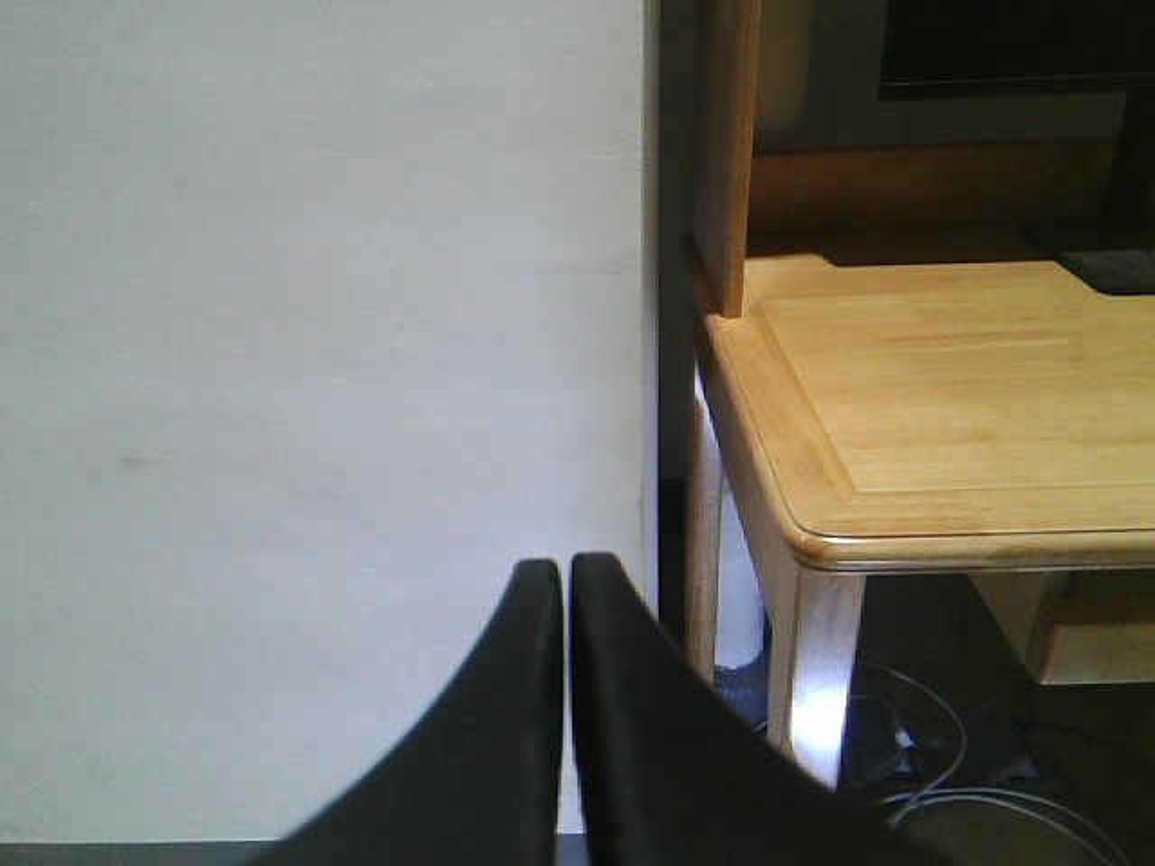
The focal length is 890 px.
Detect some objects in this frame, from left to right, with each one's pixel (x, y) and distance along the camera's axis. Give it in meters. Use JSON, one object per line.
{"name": "white panel", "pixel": [322, 323], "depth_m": 0.735}
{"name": "black monitor", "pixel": [932, 47], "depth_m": 0.692}

